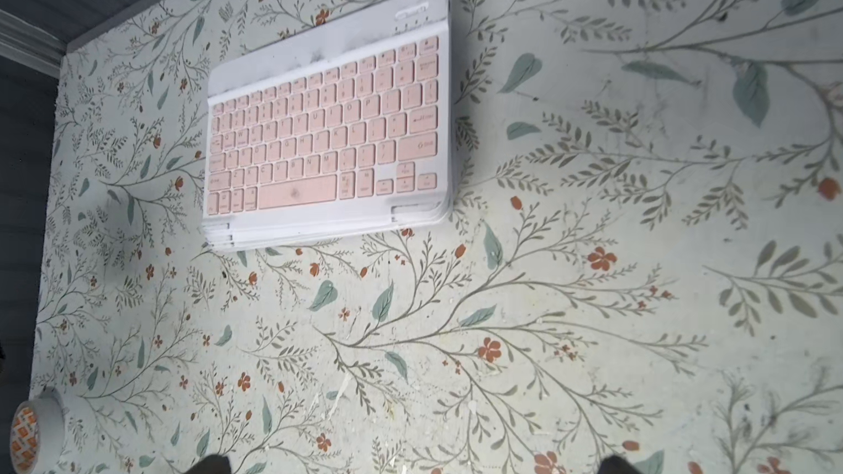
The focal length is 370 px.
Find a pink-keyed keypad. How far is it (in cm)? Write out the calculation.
Location: (302, 139)
Endpoints: (316, 72), (331, 200)
Apparent size = √((331 - 316)² + (200 - 72)²) = 129 px
Actual size ≈ 10.6 cm
Depth = focal length · actual size / apparent size = 370 · 10.6 / 129 = 30.4 cm
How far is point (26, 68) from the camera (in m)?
0.608
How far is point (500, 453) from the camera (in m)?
0.247
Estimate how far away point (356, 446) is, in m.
0.296
